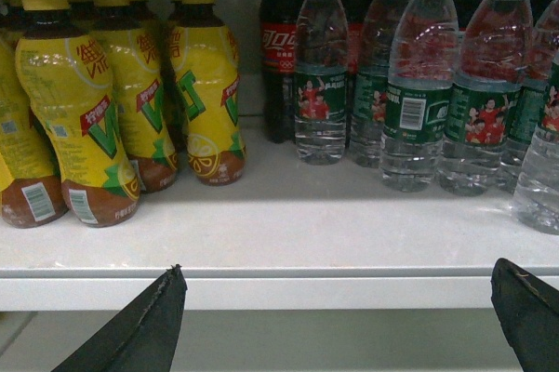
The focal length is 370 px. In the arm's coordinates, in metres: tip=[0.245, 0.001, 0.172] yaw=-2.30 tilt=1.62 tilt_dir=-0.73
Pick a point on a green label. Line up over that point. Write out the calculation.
Green label: pixel (417, 112)
Where the gripper would land: below the picture
Gap right in the picture ≈ 0.108 m
Gap up in the picture ≈ 0.289 m
Picture right, in the arm's axes = (cos(yaw), sin(yaw)) = (cos(-2.30), sin(-2.30)) = (-0.666, -0.746)
Picture up, in the arm's axes = (-sin(yaw), cos(yaw)) = (0.746, -0.666)
Move = gap right × picture right + gap up × picture up = 0.108 × (-0.666, -0.746) + 0.289 × (0.746, -0.666) = (0.144, -0.273) m
Target = tip + move = (0.245, 0.001) + (0.144, -0.273) = (0.389, -0.272) m
Distance to move = √(0.144² + (-0.273)²) = 0.309 m
Lined up already (within 0.02 m)? 0.309 ≥ 0.02, so no
